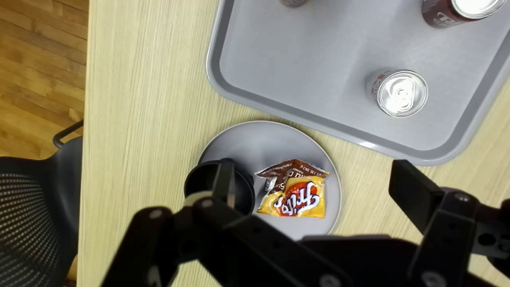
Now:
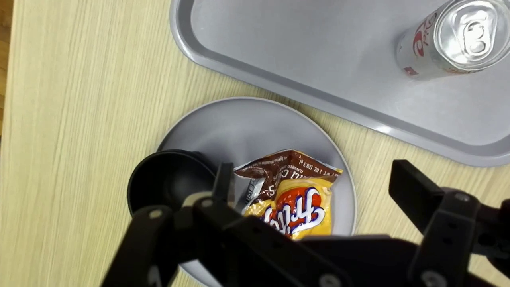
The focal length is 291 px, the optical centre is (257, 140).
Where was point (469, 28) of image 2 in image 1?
[398, 93]
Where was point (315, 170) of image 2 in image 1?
[311, 171]
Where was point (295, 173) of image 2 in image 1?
[298, 174]
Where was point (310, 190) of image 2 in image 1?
[309, 183]
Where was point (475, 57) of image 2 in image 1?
[403, 110]
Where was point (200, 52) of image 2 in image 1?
[227, 89]
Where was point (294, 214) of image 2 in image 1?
[298, 200]
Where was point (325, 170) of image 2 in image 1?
[317, 172]
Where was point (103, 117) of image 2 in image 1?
[158, 134]
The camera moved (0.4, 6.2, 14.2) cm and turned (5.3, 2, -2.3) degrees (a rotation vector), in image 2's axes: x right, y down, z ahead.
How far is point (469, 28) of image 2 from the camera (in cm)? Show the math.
Same point in image 1: (398, 93)
Lens distortion: small
Corrected for the turn = (398, 93) rotated by (-5.3, -2, 2.3) degrees = (386, 126)
Shift in y = 126 - 28 = 98 px
Pixels from centre = 126 - 140 = -14 px
Depth = (focal length * move down - pixels from centre * move ahead) / shift = (291 * 6.2 - (-14) * 14.2) / 98 = (1804.2 - (-198.8)) / 98 = 2003 / 98 = 20.4 cm
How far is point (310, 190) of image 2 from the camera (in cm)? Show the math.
Same point in image 1: (309, 183)
Lens distortion: small
Corrected for the turn = (309, 183) rotated by (-5.3, -2, 2.3) degrees = (297, 213)
Shift in y = 213 - 190 = 23 px
Pixels from centre = 213 - 140 = 73 px
Depth = (focal length * move down - pixels from centre * move ahead) / shift = (291 * 6.2 - 73 * 14.2) / 23 = (1804.2 - 1036.6) / 23 = 767.6 / 23 = 33.4 cm
